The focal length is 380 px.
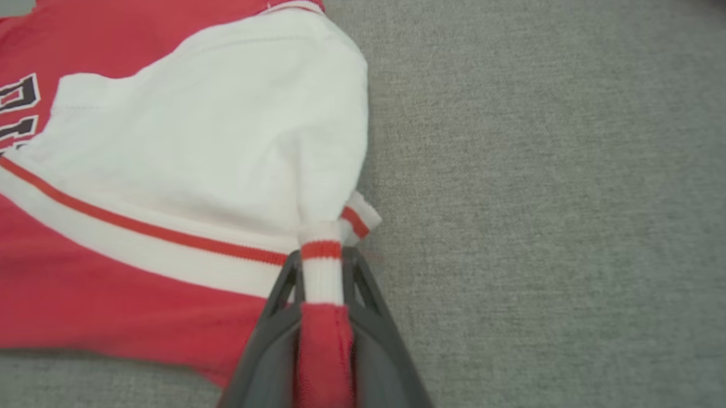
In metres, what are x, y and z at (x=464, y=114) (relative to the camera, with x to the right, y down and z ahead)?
(0.037, -0.033, 0.149)

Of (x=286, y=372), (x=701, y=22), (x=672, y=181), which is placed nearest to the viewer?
(x=286, y=372)

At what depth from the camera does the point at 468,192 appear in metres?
0.130

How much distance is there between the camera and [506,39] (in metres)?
0.173

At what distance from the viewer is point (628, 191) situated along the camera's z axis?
0.422ft

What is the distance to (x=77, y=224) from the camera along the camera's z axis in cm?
12.2

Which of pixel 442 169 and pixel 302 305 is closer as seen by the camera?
pixel 302 305

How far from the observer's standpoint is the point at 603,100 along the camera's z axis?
5.92 inches

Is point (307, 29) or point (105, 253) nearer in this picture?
point (105, 253)

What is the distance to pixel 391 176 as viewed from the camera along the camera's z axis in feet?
0.441

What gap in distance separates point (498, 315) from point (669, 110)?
101mm

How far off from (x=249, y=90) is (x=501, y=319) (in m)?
0.111

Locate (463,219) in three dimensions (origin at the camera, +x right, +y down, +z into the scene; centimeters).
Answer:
(3.1, 0.5, 12.5)

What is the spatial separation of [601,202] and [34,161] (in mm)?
206

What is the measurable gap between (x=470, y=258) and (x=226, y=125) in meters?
0.091

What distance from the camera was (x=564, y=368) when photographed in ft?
0.336

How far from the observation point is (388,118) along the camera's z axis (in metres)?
0.149

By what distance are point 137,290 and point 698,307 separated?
0.527ft

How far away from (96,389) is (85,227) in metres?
0.055

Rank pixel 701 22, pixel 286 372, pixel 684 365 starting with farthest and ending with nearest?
pixel 701 22 > pixel 684 365 > pixel 286 372

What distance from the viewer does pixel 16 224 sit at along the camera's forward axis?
12.5cm

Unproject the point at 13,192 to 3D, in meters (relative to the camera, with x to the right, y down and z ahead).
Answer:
(-0.138, -0.006, 0.131)

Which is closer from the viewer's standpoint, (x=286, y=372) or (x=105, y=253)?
(x=286, y=372)
